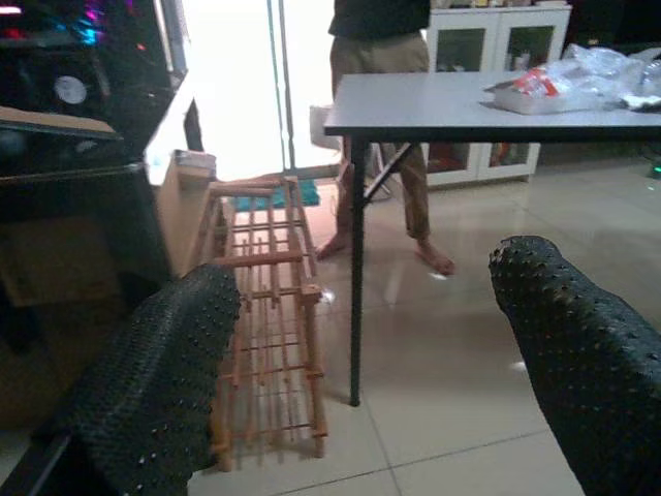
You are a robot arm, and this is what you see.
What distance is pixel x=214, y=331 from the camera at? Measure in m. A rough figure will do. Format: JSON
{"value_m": 0.08}
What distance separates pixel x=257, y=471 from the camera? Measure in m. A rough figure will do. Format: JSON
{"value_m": 0.89}
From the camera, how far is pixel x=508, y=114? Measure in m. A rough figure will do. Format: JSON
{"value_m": 0.74}
